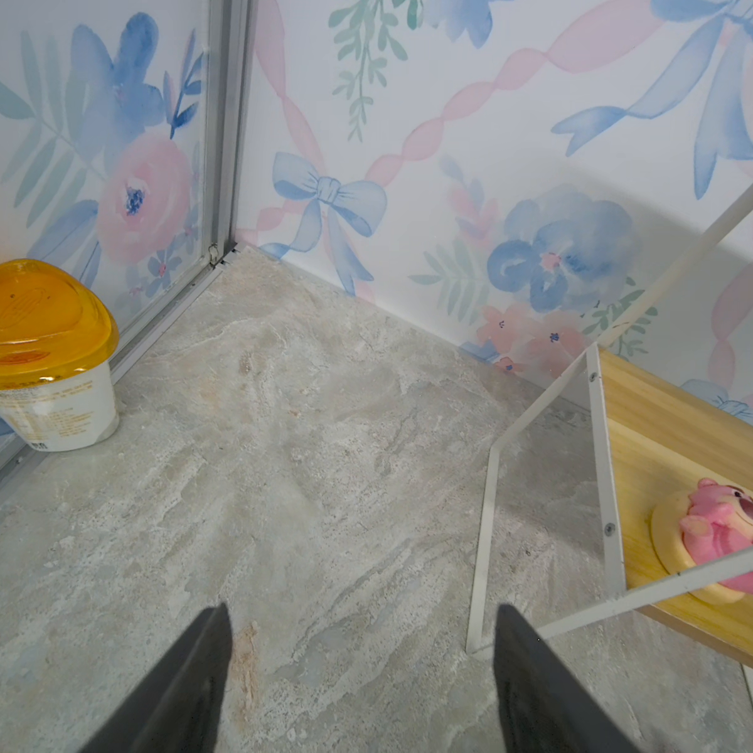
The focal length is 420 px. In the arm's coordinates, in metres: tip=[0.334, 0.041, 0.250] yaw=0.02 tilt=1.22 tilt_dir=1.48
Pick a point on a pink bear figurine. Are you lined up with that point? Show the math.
Pink bear figurine: pixel (722, 524)
Going straight down, the gripper lands at: (243, 727)
Offset right in the picture ≈ 0.214 m
Offset up in the picture ≈ 0.071 m
Picture right, in the arm's axes = (cos(yaw), sin(yaw)) = (cos(0.02), sin(0.02)) = (1.000, 0.020)
Picture up, in the arm's axes = (-sin(yaw), cos(yaw)) = (-0.020, 1.000)
Move = offset right × picture right + offset up × picture up = 0.214 × (1.000, 0.020) + 0.071 × (-0.020, 1.000) = (0.213, 0.075) m
Goal = tip + move = (0.334, 0.041) + (0.213, 0.075) = (0.547, 0.116) m
Length of the move = √(0.213² + 0.075²) = 0.226 m
Lined up (within 0.02 m)? 0.226 ≥ 0.02, so no
